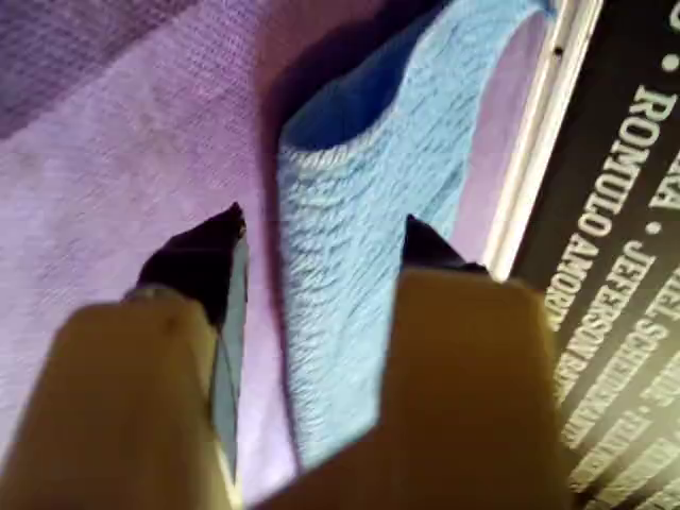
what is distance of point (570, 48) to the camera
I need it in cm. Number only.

34.7

